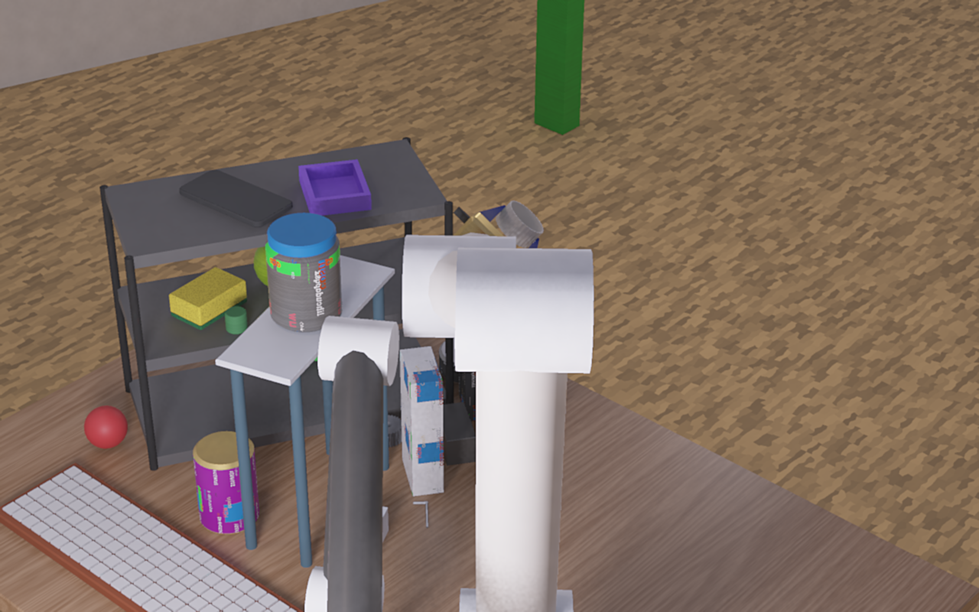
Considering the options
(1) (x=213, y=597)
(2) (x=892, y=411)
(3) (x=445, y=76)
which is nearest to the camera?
(1) (x=213, y=597)

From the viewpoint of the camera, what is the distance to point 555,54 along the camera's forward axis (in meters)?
4.49

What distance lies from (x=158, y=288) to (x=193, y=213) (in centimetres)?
17.7

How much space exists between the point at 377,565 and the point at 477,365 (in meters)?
0.25

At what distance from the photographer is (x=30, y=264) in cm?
406.4

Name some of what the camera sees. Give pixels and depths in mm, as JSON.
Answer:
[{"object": "ball", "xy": [105, 427], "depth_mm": 2339}, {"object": "box", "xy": [421, 420], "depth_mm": 2233}]

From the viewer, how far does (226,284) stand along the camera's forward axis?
2334mm

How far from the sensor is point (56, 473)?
2.31m

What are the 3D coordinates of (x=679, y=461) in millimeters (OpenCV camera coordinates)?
(248, 203, 2360)

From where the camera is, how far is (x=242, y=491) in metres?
2.16

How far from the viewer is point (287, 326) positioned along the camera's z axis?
6.810 feet

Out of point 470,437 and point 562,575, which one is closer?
point 562,575

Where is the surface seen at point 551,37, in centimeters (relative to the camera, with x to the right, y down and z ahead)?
(15.4, -66.4, 447.2)

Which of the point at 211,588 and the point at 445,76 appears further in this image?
the point at 445,76

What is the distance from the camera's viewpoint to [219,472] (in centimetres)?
217.3

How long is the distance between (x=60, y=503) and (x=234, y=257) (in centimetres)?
187.6

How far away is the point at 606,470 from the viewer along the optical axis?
7.688 feet

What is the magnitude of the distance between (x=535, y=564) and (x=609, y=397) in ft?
6.38
